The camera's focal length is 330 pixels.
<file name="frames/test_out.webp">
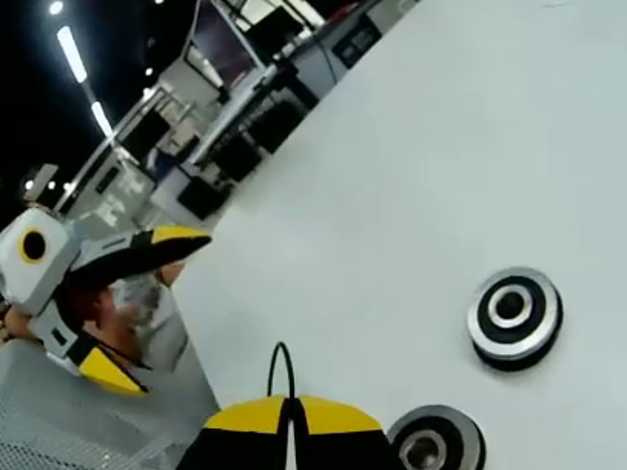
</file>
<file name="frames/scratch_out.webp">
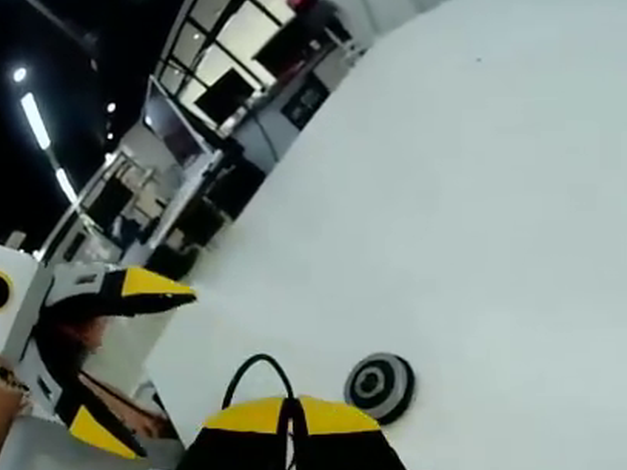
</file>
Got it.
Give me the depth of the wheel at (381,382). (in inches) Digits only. 6.6
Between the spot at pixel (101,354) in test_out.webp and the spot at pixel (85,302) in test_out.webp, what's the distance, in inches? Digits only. 3.2
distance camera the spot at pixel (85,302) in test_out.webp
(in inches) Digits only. 8.8
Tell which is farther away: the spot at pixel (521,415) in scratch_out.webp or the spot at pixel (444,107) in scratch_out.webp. spot at pixel (444,107) in scratch_out.webp
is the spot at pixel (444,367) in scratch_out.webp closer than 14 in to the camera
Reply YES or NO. YES.
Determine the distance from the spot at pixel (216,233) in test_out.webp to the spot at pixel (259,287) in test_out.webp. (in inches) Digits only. 9.4
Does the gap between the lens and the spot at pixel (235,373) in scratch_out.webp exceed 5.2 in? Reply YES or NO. YES.
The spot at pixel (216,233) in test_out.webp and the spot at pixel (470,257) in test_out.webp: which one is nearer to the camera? spot at pixel (470,257) in test_out.webp
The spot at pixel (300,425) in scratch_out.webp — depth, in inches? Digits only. 3.3
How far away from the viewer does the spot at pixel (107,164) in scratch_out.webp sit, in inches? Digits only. 180.8
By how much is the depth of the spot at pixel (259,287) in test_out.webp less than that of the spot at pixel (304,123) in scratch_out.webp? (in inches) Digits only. 73.6
